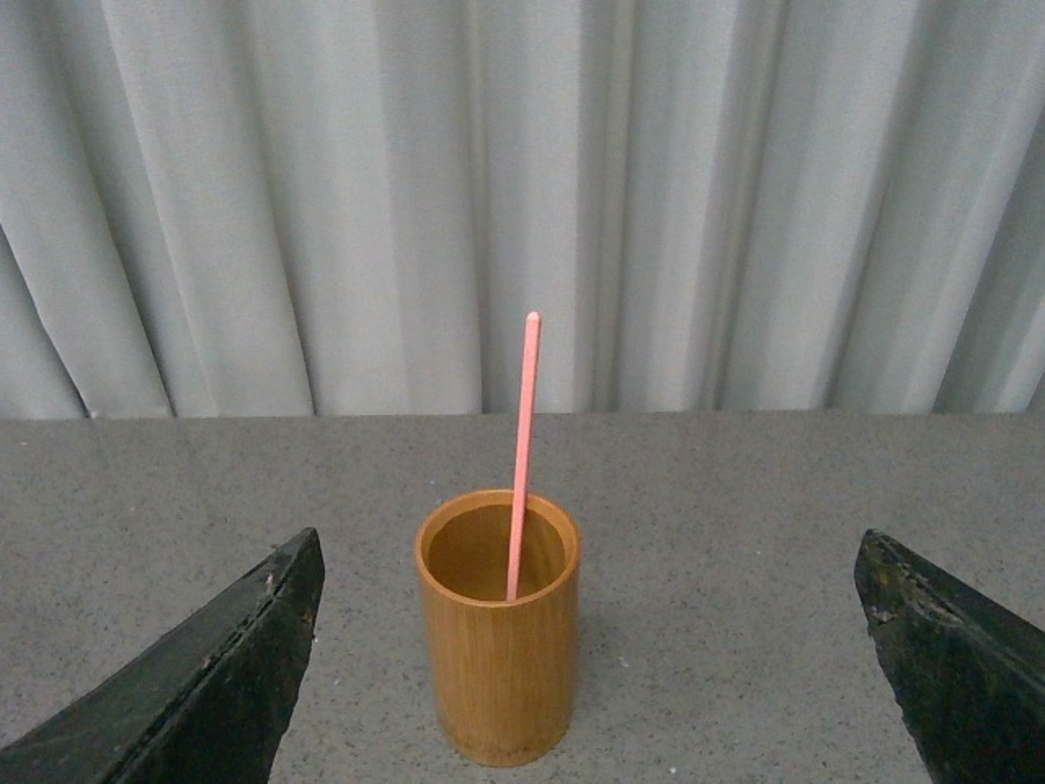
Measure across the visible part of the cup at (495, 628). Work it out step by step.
Real span ≈ 7.4 cm
Endpoints: (426, 628), (577, 628)
Span in pixels = 577 − 426 = 151 px
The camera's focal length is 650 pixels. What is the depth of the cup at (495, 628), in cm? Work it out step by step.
Distance = focal length × real span / span in pixels = 650 × 7.4 / 151 = 31.9 cm
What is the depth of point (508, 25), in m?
0.51
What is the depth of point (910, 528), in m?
0.51
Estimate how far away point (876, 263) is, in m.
0.64
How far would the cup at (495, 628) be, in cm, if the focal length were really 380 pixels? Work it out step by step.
Distance = focal length × real span / span in pixels = 380 × 7.4 / 151 = 18.6 cm
